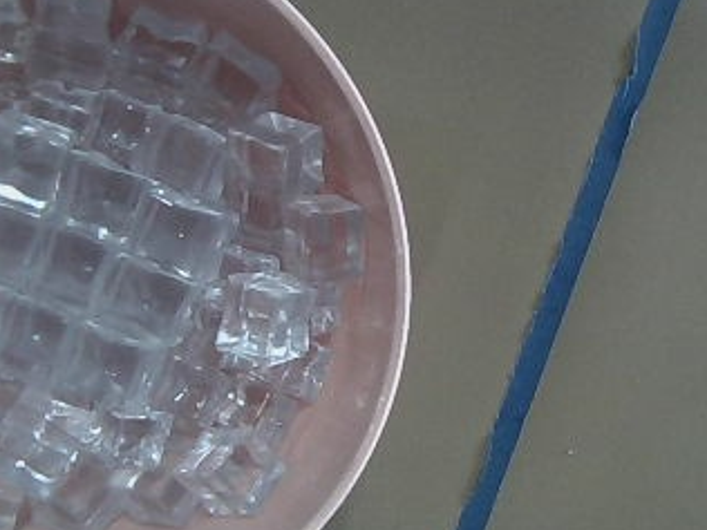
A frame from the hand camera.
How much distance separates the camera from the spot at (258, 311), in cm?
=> Approx. 32.4 centimetres
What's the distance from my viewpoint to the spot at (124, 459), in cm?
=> Approx. 33.3 centimetres
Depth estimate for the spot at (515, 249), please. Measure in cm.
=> Approx. 36.4 centimetres
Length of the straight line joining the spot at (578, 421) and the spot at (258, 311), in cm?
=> Approx. 12.4 centimetres
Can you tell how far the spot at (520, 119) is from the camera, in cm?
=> Approx. 36.2 centimetres
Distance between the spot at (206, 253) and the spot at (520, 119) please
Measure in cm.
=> Approx. 12.0 centimetres
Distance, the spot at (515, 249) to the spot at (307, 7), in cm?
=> Approx. 11.1 centimetres
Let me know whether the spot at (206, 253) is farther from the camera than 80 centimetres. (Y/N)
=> N
